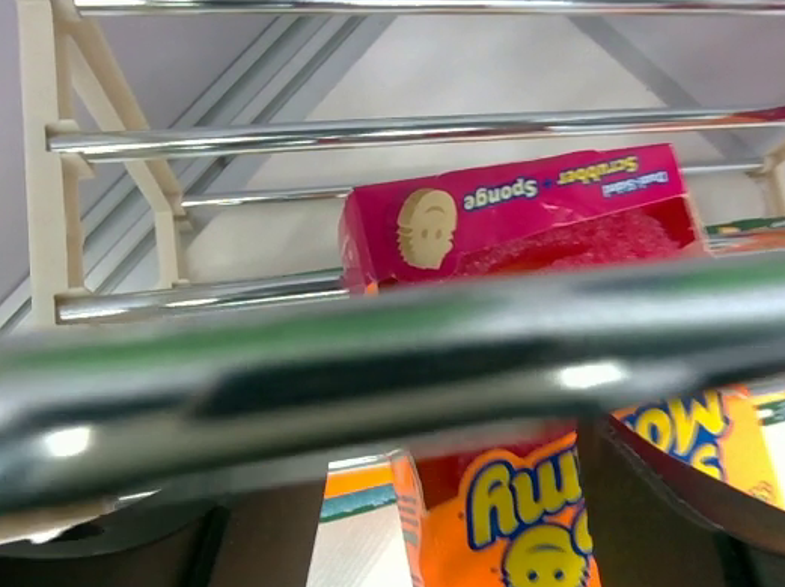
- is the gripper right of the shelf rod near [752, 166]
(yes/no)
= no
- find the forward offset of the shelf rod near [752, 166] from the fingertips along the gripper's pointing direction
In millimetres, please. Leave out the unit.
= 321
